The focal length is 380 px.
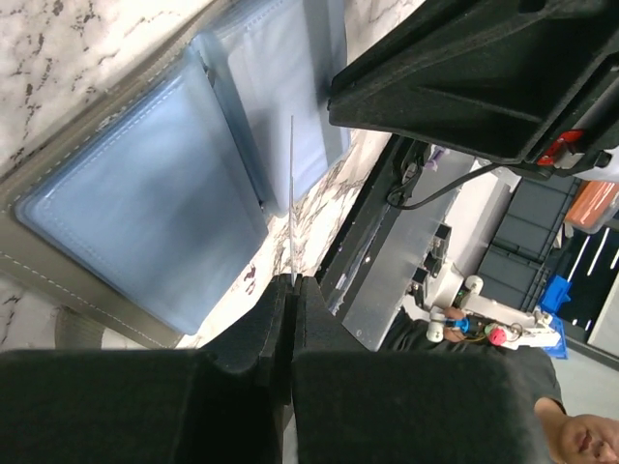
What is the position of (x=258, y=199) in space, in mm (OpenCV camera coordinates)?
(-26, -17, 179)

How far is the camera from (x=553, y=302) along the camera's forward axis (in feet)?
7.123

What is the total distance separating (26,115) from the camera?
0.088m

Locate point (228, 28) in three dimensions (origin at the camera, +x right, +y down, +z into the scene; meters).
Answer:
(-0.026, -0.064, 0.116)

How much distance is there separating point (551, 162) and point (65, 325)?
18.6 centimetres

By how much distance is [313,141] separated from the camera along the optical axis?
0.172 m

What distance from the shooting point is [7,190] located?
89 mm

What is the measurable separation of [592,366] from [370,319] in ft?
8.084

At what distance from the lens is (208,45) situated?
11.7 cm

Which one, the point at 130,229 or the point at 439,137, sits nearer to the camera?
the point at 130,229

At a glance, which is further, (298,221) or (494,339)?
(494,339)

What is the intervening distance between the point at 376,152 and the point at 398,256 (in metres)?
0.296

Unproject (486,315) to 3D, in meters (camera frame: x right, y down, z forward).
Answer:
(0.474, 0.215, 1.025)

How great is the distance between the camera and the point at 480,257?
7.541 ft

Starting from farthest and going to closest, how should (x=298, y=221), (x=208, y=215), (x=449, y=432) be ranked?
(x=298, y=221), (x=208, y=215), (x=449, y=432)

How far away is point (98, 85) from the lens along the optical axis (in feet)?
0.324

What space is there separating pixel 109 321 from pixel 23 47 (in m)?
0.085

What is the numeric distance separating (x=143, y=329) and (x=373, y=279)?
370 millimetres

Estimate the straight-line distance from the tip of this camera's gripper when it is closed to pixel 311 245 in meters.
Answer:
0.123

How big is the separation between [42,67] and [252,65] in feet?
0.194

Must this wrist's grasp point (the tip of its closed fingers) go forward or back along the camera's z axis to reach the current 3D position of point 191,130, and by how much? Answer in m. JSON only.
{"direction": "back", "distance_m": 0.032}

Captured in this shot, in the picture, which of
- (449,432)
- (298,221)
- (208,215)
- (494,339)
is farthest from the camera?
(494,339)

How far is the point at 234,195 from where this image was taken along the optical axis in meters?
0.149

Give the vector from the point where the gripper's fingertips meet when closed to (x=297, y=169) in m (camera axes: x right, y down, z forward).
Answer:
(0.000, -0.050, 0.027)

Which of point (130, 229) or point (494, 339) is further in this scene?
point (494, 339)

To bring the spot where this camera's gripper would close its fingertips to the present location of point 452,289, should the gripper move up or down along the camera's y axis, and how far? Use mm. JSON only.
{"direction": "down", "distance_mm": 127}

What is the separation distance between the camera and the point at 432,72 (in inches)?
5.30
